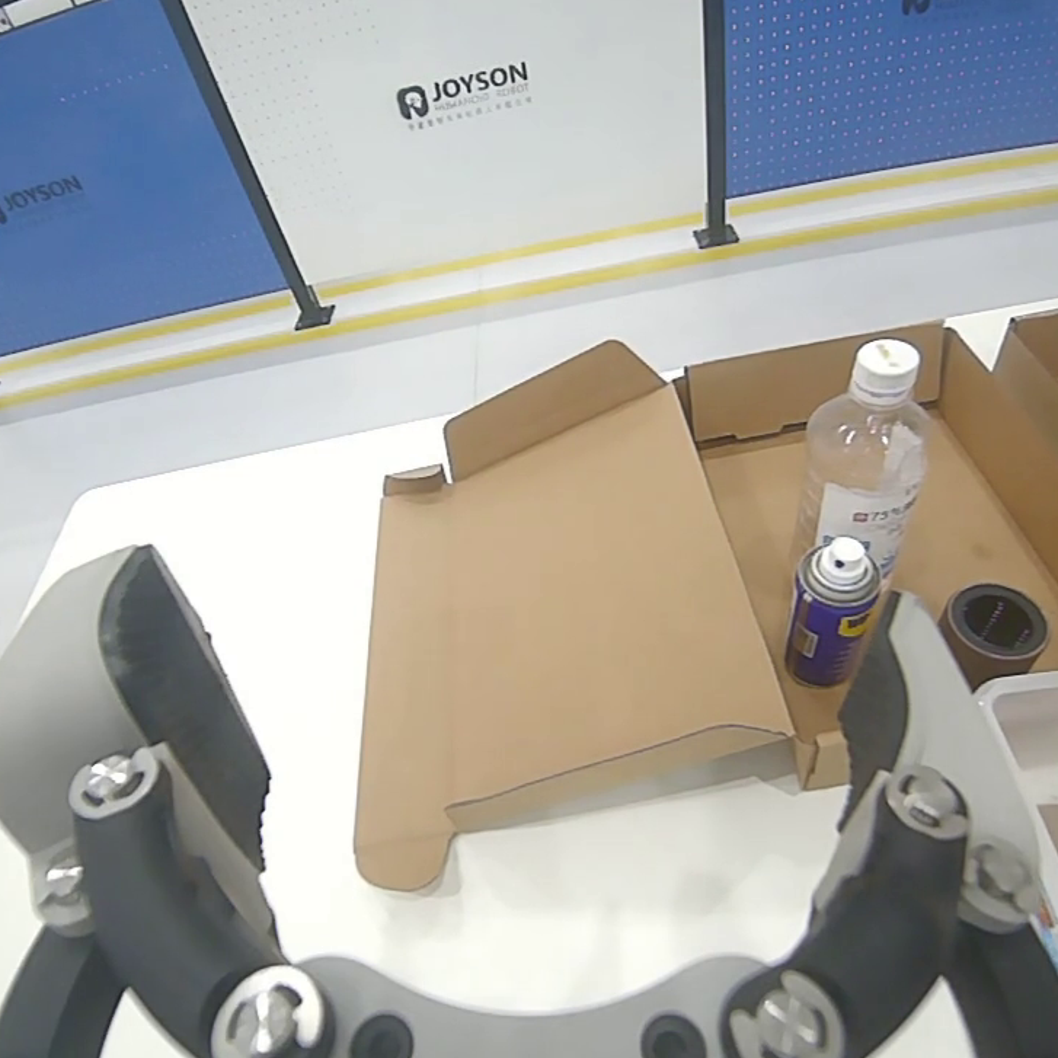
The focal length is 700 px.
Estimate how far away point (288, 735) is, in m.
0.490
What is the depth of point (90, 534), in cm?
67.4
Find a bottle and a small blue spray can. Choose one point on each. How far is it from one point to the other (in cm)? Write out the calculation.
Bottle: pixel (866, 438), depth ~ 36.8 cm
Small blue spray can: pixel (834, 588), depth ~ 36.8 cm
Difference in the image plane ~ 8.2 cm
Depth difference = 36.8 - 36.8 = 0.0 cm
Distance = sqrt(difference in the image plane**2 + depth difference**2) = sqrt(8.2**2 + 0.0**2) = 8.2 cm
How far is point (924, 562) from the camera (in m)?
0.480
